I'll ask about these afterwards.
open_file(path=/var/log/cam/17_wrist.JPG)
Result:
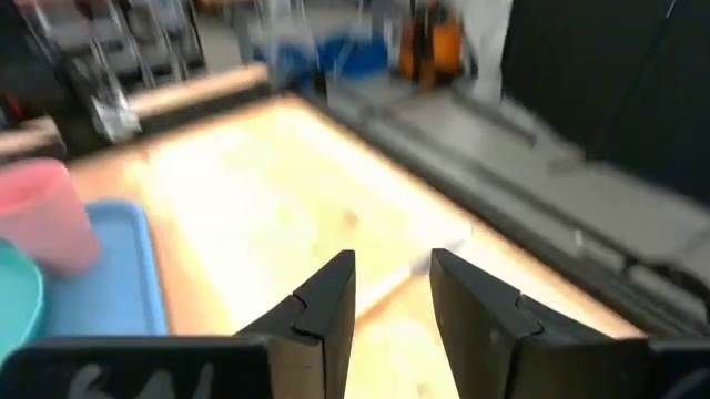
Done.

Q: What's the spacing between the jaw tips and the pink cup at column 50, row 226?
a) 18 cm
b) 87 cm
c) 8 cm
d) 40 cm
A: d
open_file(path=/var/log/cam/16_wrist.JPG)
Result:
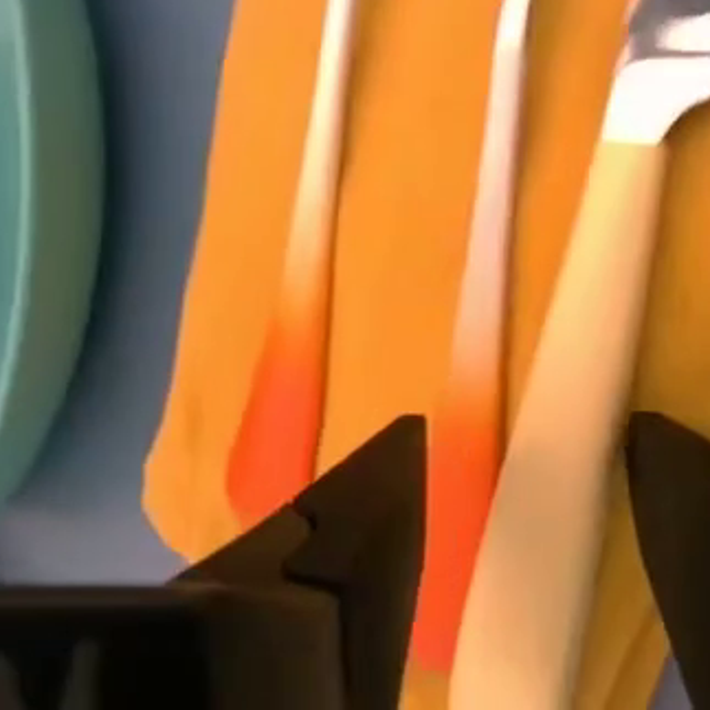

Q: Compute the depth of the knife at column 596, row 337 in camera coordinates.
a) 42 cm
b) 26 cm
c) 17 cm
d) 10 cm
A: d
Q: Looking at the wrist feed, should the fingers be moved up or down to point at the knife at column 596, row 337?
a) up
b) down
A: a
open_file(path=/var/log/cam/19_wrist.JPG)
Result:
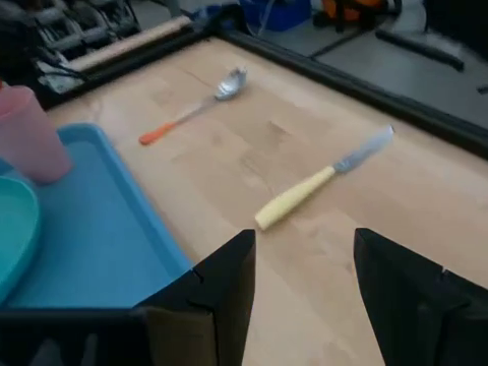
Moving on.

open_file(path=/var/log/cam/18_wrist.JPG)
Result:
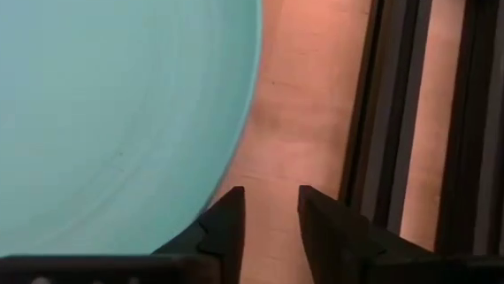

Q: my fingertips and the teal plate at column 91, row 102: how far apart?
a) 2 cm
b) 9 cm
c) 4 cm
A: b
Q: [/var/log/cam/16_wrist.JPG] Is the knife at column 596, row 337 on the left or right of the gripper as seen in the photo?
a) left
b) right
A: b
